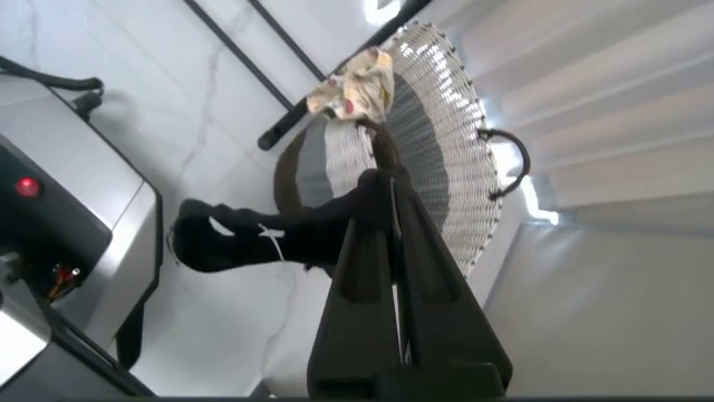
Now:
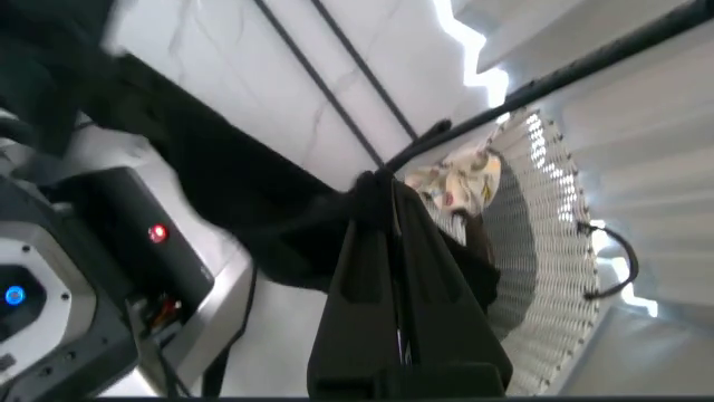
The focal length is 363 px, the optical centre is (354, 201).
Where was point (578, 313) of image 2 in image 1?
[485, 213]
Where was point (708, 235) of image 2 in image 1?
[588, 141]
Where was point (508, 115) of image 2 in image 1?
[402, 29]
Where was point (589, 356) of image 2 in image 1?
[507, 268]
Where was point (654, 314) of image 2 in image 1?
[555, 222]
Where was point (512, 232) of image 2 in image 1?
[423, 155]
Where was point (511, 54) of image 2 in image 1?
out of view
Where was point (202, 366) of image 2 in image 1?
[113, 328]
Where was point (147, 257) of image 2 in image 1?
[20, 218]
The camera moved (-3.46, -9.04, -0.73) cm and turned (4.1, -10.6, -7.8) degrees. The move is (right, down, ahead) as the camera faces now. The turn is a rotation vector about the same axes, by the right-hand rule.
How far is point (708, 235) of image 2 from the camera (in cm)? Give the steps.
Match in image 1: (588, 141)
Lens distortion: too large to triangulate
Depth ≈ 98.5 cm
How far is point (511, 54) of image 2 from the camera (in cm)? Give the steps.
Match in image 1: out of view, so can't triangulate
Depth ≈ 106.6 cm
